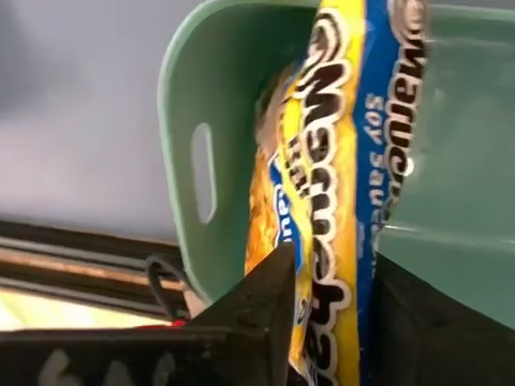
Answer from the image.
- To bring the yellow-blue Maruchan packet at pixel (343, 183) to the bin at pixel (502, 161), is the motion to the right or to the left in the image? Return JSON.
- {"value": "right"}
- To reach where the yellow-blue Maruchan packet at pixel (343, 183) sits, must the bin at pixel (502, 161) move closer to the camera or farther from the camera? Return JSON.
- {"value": "closer"}
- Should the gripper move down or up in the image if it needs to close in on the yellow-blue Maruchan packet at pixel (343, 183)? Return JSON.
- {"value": "up"}
